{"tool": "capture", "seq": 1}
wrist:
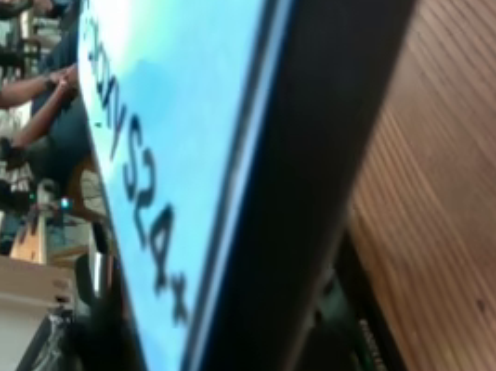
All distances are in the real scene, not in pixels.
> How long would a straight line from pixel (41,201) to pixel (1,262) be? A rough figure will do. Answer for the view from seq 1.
156 centimeters
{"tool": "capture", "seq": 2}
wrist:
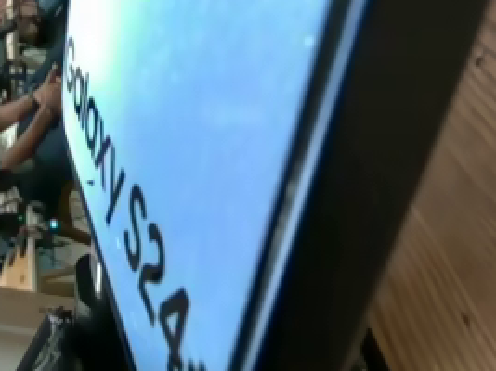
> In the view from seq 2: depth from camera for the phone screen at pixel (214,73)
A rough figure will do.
5 centimeters
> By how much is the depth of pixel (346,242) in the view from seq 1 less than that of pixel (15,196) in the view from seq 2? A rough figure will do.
131 centimeters
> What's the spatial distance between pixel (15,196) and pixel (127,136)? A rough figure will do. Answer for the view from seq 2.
184 centimeters
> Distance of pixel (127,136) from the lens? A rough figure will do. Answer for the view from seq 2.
8 centimeters
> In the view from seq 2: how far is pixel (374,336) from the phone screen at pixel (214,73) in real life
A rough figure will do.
41 centimeters
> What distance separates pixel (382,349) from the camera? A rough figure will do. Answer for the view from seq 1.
43 centimeters
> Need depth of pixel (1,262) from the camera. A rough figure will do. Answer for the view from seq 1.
30 centimeters
